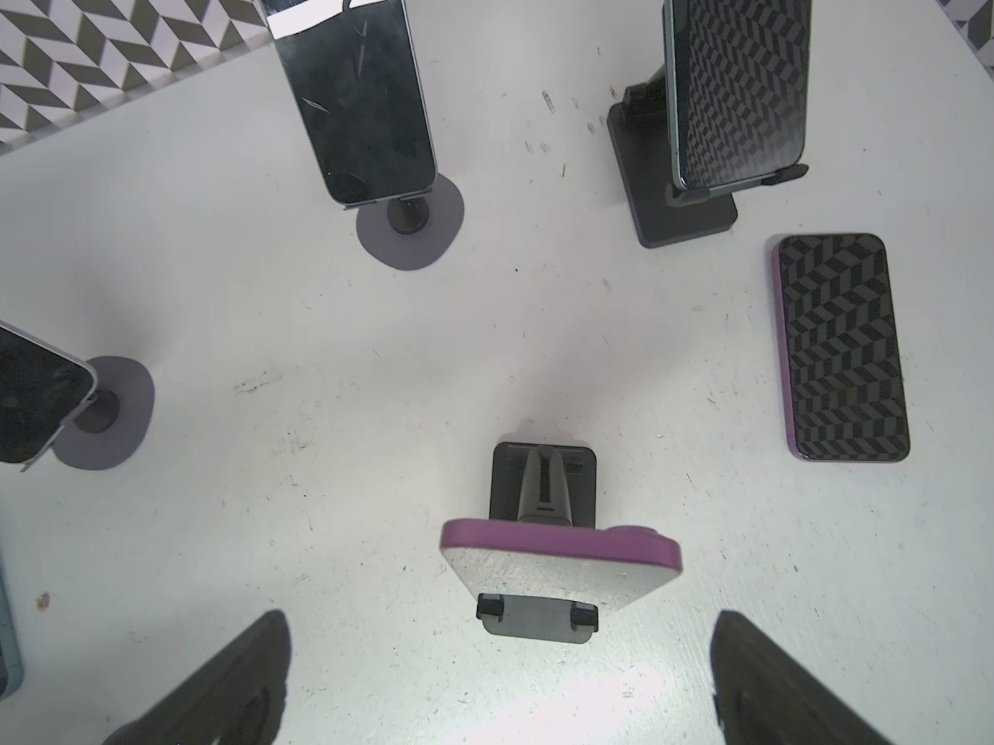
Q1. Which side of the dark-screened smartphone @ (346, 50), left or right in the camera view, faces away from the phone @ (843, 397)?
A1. Left.

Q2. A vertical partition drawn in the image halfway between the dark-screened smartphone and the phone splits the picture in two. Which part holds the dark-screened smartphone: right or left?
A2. Left.

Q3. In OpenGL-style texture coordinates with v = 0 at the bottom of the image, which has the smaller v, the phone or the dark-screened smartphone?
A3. The phone.

